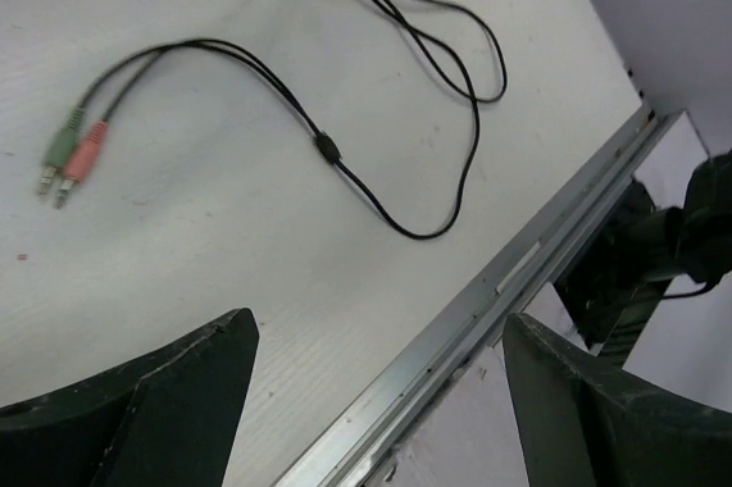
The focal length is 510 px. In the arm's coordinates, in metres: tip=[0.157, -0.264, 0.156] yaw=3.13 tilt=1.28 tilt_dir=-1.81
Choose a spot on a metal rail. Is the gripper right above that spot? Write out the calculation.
Metal rail: at (509, 276)
Where the gripper would land: (226, 367)
Offset right in the image ≈ 0.213 m
Offset up in the image ≈ 0.086 m
Image right, in the arm's axes = (cos(yaw), sin(yaw)) = (cos(3.13), sin(3.13)) = (-1.000, 0.012)
Image up, in the arm's axes = (-sin(yaw), cos(yaw)) = (-0.012, -1.000)
Move = offset right × image right + offset up × image up = 0.213 × (-1.000, 0.012) + 0.086 × (-0.012, -1.000) = (-0.214, -0.083) m
New position = tip + move = (0.157, -0.264) + (-0.214, -0.083) = (-0.057, -0.347) m
Distance to move = √((-0.214)² + (-0.083)²) = 0.230 m
Lined up (within 0.02 m)? 0.230 ≥ 0.02, so no
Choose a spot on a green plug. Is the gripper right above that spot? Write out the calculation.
Green plug: at (63, 145)
Where the gripper would land: (226, 367)
Offset right in the image ≈ -0.089 m
Offset up in the image ≈ 0.093 m
Image right, in the arm's axes = (cos(yaw), sin(yaw)) = (cos(3.13), sin(3.13)) = (-1.000, 0.012)
Image up, in the arm's axes = (-sin(yaw), cos(yaw)) = (-0.012, -1.000)
Move = offset right × image right + offset up × image up = -0.089 × (-1.000, 0.012) + 0.093 × (-0.012, -1.000) = (0.088, -0.094) m
New position = tip + move = (0.157, -0.264) + (0.088, -0.094) = (0.245, -0.358) m
Distance to move = √(0.088² + (-0.094)²) = 0.129 m
Lined up (within 0.02 m)? 0.129 ≥ 0.02, so no
